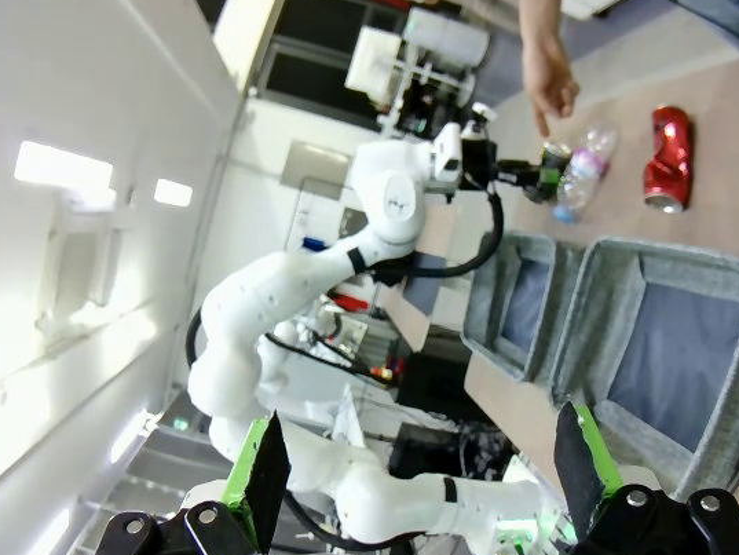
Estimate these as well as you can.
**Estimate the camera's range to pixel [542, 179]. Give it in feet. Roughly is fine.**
3 feet

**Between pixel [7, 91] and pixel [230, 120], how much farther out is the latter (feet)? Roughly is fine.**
10 feet

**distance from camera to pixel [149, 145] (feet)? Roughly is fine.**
11 feet

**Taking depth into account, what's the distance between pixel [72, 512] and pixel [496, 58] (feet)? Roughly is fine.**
15 feet

